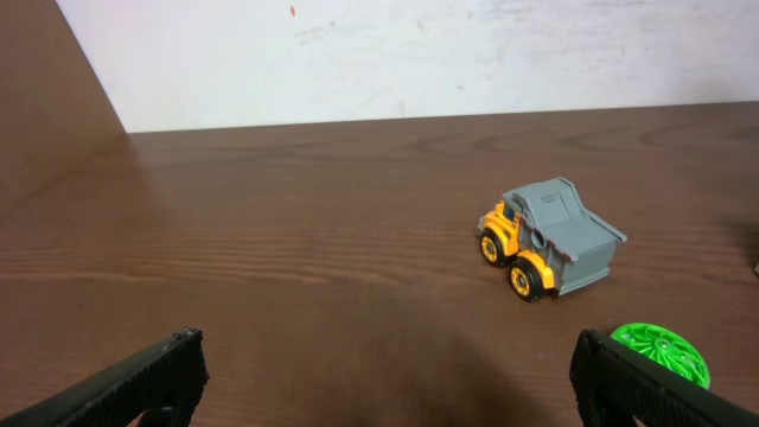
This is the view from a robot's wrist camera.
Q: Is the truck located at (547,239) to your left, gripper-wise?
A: nope
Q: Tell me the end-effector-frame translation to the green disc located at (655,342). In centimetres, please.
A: 16.7 centimetres right, 10.0 centimetres down, 10.4 centimetres forward
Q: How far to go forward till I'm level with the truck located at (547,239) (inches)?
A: roughly 6.3 inches
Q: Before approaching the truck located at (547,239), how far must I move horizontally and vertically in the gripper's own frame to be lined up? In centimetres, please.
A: 11.5 centimetres right, 6.0 centimetres down
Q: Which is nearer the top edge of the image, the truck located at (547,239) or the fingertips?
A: the truck located at (547,239)
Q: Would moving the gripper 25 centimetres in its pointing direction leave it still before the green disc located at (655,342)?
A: nope
